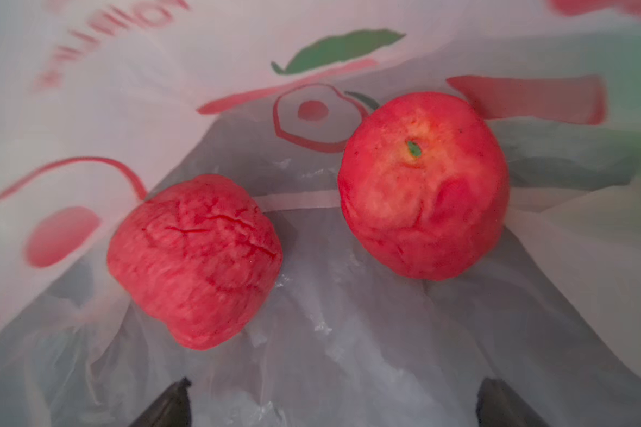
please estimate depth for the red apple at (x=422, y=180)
about 13.9 cm
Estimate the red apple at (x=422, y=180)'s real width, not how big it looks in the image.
about 6.7 cm
